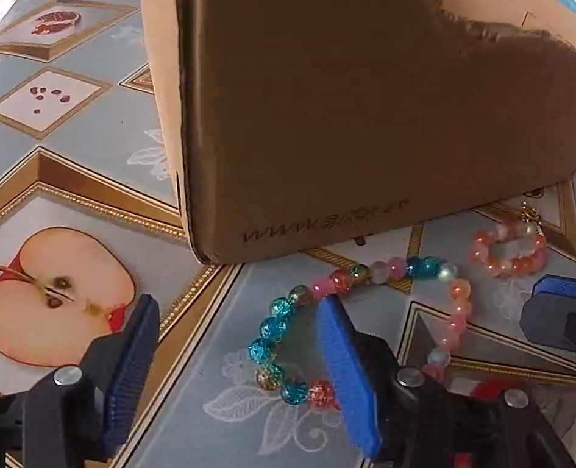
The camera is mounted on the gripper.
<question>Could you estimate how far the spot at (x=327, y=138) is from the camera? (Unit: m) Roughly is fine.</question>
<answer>approx. 0.11 m</answer>
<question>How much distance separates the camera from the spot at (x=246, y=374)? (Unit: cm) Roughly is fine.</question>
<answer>approx. 13 cm</answer>
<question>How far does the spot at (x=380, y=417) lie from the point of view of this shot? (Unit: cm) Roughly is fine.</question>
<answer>approx. 7 cm</answer>
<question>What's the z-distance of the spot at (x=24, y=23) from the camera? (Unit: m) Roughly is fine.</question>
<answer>approx. 0.26 m</answer>
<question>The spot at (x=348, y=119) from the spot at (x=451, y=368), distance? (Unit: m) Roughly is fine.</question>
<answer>approx. 0.11 m</answer>
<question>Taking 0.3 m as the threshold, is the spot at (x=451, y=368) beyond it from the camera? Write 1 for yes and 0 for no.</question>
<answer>0</answer>
